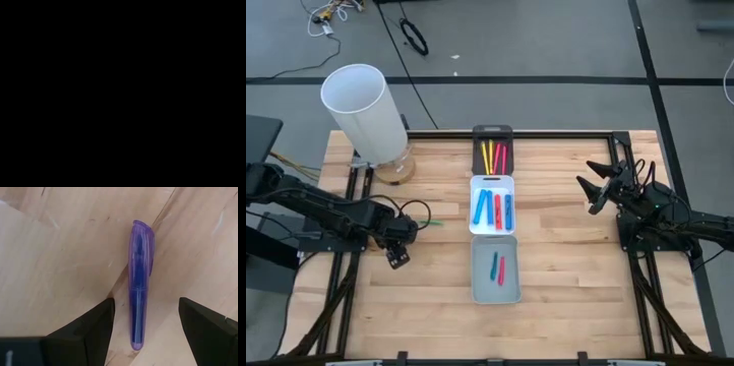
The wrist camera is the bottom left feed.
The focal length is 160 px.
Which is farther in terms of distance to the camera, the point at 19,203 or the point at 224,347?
the point at 19,203

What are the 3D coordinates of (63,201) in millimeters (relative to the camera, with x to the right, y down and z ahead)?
(-28, -38, 84)

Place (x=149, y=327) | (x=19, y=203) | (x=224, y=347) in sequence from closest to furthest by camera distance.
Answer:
1. (x=224, y=347)
2. (x=19, y=203)
3. (x=149, y=327)

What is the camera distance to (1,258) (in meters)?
0.09

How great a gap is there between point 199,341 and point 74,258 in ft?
0.27

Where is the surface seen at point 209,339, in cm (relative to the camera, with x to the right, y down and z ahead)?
(4.1, 2.9, 6.8)

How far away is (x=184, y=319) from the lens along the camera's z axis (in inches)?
3.65

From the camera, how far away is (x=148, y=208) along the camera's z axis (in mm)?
86

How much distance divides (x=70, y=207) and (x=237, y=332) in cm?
9.5

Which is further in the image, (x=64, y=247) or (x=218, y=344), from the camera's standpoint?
(x=64, y=247)

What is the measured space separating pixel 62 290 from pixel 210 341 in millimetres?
85

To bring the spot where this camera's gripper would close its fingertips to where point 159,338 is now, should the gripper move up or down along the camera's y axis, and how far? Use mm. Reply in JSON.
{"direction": "down", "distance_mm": 27}

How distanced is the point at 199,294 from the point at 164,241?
1.81 inches

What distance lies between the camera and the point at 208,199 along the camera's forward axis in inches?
3.37

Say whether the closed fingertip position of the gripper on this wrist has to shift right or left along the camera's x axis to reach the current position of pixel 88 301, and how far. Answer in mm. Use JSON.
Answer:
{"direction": "left", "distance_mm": 39}

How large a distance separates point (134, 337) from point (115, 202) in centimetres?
8.4

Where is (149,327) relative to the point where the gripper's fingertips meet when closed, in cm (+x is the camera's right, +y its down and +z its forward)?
(0.2, 1.7, 0.7)

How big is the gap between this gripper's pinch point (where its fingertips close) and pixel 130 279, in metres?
0.03

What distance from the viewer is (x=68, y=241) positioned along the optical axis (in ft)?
0.30

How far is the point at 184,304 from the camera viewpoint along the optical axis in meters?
0.09

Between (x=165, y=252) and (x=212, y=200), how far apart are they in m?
0.04

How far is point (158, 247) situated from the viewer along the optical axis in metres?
0.09

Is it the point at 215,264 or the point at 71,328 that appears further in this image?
the point at 215,264

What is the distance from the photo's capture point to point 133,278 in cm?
9.2

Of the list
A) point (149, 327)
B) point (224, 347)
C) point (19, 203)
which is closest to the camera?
point (224, 347)

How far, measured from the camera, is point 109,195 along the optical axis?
8.4cm

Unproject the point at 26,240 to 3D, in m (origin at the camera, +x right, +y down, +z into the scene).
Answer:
(-0.049, -0.019, 0.090)
